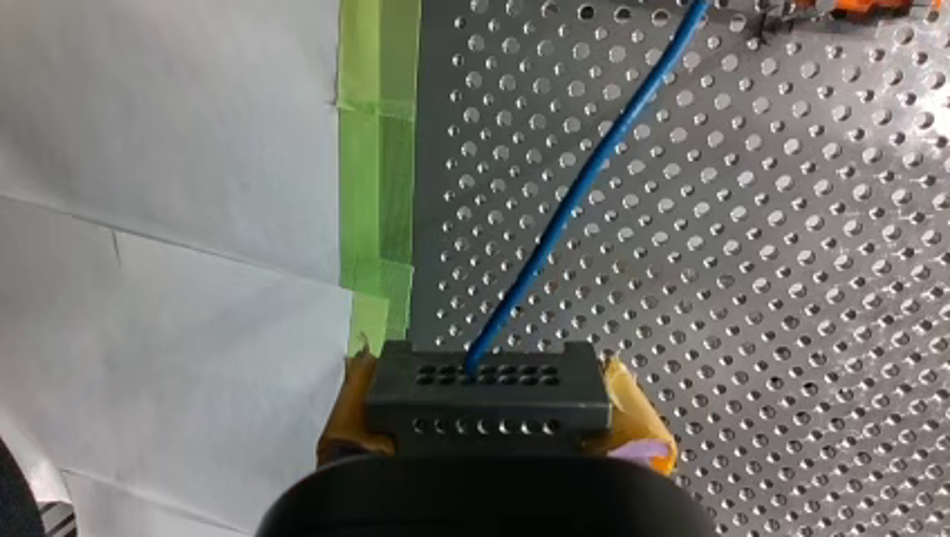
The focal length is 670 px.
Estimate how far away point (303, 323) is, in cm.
47.7
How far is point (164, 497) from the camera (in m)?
0.58
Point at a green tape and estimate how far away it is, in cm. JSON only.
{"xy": [390, 27], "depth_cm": 39.7}
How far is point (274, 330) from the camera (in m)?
0.49
